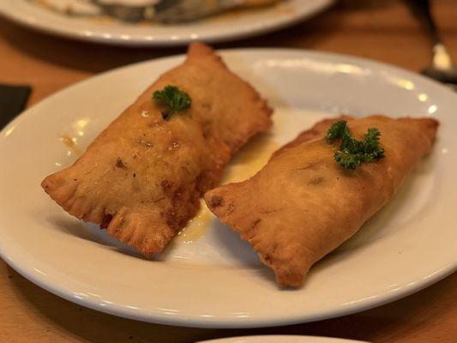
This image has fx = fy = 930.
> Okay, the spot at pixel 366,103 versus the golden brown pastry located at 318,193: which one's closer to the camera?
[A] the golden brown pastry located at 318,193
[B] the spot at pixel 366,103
A
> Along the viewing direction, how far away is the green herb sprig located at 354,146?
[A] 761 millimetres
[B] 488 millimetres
B
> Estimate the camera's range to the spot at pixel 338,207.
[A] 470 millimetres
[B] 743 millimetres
A
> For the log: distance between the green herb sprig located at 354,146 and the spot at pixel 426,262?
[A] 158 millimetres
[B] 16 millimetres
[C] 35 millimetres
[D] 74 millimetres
D
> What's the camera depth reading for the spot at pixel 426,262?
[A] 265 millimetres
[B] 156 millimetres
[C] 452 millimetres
C
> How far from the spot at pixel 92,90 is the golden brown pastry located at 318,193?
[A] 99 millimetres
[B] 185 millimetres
B
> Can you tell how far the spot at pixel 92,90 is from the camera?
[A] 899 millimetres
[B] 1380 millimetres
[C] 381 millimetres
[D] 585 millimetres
D
